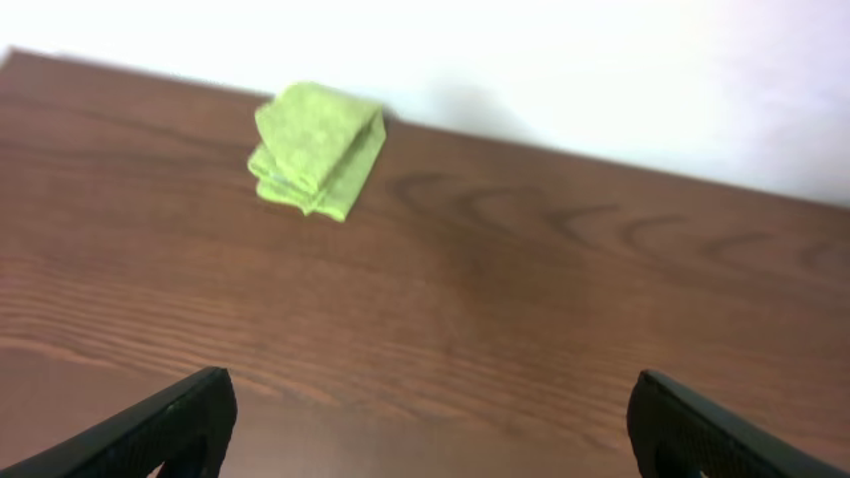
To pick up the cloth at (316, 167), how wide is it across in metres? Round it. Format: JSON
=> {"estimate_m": 0.13}
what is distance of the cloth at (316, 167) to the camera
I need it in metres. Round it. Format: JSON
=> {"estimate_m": 0.46}
